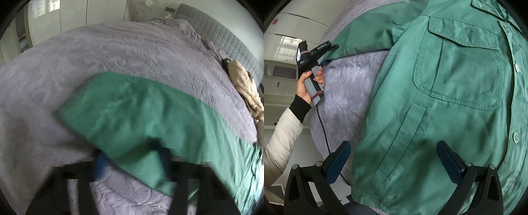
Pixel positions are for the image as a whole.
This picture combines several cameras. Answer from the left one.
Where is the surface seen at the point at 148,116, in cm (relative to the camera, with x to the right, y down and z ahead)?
(2.3, 0.6, 14.6)

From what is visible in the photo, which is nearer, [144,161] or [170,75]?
[144,161]

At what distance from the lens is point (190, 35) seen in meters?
0.675

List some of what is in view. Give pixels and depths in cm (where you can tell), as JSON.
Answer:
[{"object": "crumpled beige garment", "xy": [244, 89]}, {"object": "quilted grey headboard", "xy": [223, 38]}, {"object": "grey bed cover", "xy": [115, 54], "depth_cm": 21.4}]

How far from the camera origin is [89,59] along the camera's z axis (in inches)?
7.51

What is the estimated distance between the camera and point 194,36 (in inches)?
26.36

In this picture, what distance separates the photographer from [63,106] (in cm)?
12.5

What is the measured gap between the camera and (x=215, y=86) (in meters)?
0.266

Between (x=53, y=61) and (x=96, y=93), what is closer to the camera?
(x=96, y=93)

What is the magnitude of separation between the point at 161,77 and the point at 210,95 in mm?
163

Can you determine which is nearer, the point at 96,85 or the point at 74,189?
the point at 74,189

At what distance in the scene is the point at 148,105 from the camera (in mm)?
154

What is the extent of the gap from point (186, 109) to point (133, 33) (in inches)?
14.60

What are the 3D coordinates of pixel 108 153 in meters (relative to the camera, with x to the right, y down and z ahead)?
(-0.028, 0.047, 0.108)

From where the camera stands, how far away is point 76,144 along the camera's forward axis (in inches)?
4.22

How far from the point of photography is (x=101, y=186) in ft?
0.293

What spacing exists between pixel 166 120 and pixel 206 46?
1063 millimetres

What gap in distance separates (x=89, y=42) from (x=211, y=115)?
385 mm
